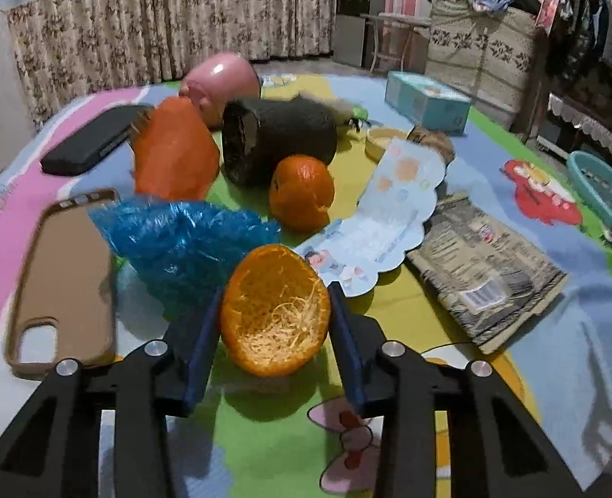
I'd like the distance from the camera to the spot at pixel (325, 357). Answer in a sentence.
The spot at pixel (325, 357) lies at roughly 13.7 cm from the camera.
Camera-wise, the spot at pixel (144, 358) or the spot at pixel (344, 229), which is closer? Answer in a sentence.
In the comparison between the spot at pixel (144, 358) and the spot at pixel (344, 229), the closer to the camera is the spot at pixel (144, 358).
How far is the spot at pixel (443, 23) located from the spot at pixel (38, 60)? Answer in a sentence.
The vector from the spot at pixel (443, 23) to the spot at pixel (38, 60) has a length of 279.5 cm.
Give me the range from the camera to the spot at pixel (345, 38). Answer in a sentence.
Along the camera's viewing axis, the spot at pixel (345, 38) is 237.6 cm out.
